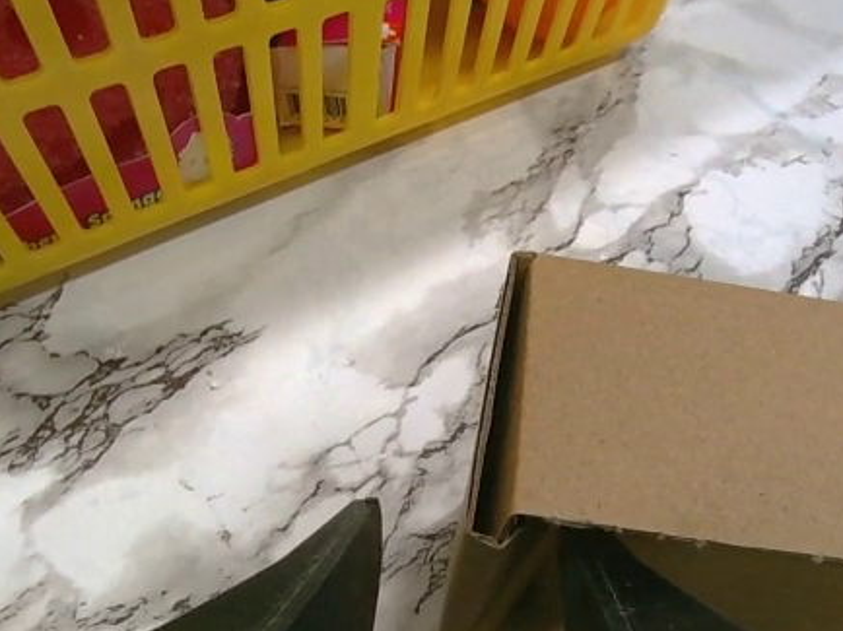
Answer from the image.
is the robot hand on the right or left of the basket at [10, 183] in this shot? Right
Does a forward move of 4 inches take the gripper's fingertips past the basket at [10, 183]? Yes
